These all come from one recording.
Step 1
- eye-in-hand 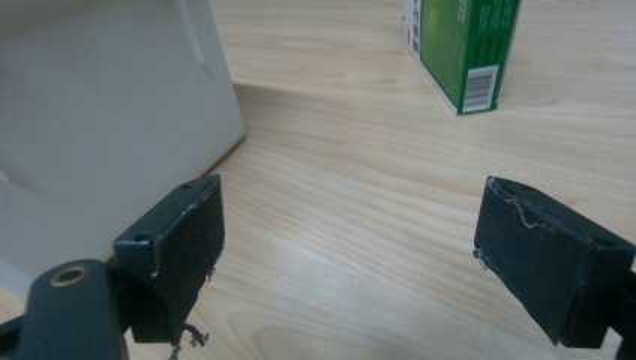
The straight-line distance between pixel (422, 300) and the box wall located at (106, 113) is 16 centimetres.
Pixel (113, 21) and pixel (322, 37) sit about 28 centimetres from each other.
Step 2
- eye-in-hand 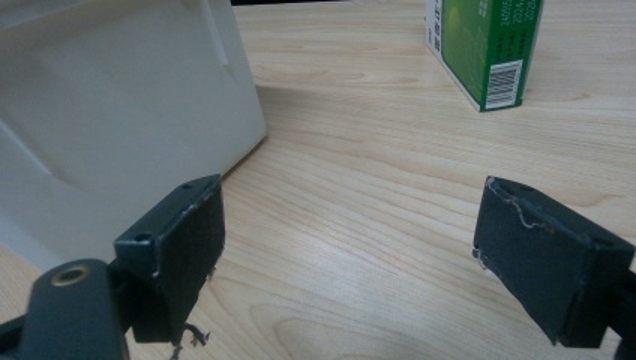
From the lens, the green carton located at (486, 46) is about 19 centimetres away.
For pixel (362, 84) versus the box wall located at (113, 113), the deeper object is pixel (362, 84).
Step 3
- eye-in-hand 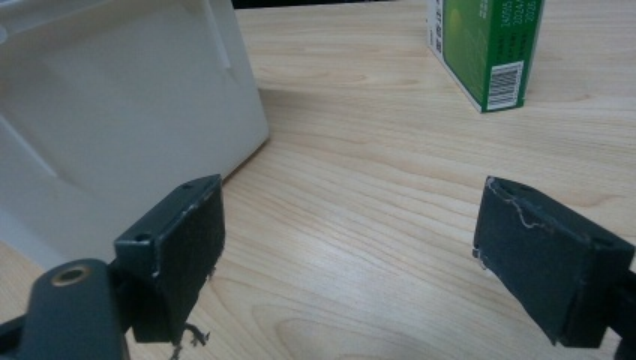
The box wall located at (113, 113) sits 15 centimetres from the camera.
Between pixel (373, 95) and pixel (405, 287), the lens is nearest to pixel (405, 287).
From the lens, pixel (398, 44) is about 35 centimetres away.
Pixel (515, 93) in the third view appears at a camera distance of 21 centimetres.
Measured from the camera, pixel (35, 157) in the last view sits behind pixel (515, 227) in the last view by 5 centimetres.
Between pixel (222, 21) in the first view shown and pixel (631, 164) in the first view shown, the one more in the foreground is pixel (631, 164) in the first view shown.
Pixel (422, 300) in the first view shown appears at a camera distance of 13 centimetres.
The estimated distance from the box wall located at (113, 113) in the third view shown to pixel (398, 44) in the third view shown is 30 centimetres.
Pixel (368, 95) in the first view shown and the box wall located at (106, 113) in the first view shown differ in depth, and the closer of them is the box wall located at (106, 113) in the first view shown.
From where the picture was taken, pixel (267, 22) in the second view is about 50 centimetres away.
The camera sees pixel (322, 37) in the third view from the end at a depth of 38 centimetres.
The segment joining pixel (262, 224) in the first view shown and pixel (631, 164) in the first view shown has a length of 20 centimetres.
